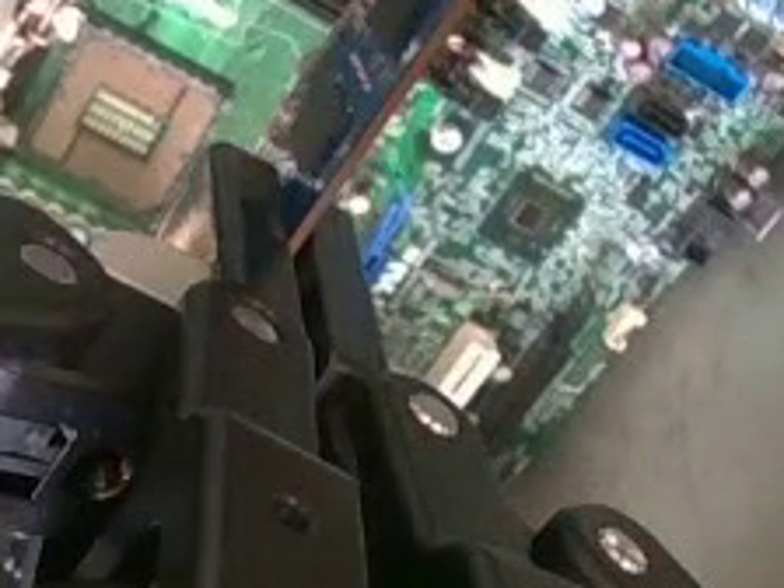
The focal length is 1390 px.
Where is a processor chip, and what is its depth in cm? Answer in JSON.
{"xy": [127, 117], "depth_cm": 36.7}
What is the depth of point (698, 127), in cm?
36.8
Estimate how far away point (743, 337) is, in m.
0.36
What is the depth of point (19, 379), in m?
0.11
